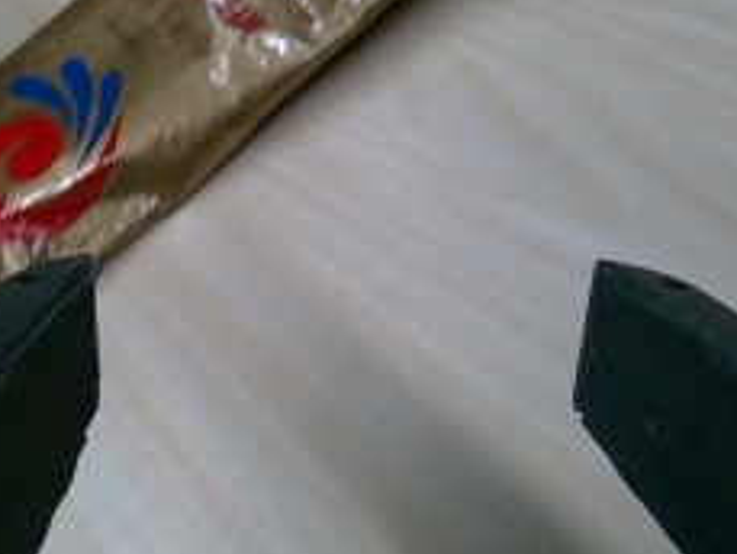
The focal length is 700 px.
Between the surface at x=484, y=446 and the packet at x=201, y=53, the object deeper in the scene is the packet at x=201, y=53.
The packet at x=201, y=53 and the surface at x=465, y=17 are three inches apart.
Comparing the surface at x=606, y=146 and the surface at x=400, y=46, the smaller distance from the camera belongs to the surface at x=606, y=146.
